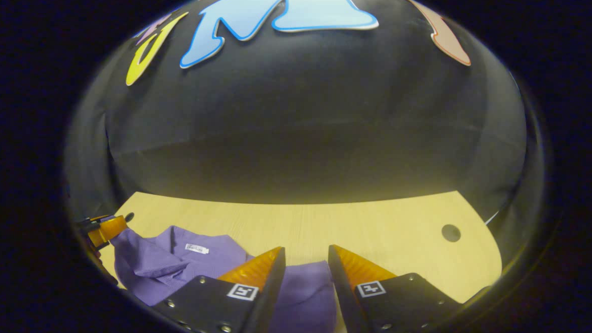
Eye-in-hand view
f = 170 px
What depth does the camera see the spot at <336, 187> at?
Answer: 31.0 cm
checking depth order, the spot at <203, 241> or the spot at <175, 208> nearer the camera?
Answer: The spot at <203, 241>
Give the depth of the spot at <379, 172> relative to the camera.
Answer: 28.3 cm
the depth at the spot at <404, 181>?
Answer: 28.8 cm
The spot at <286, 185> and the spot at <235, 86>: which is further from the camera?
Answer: The spot at <286, 185>
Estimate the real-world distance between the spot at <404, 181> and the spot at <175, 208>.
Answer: 57.3 cm
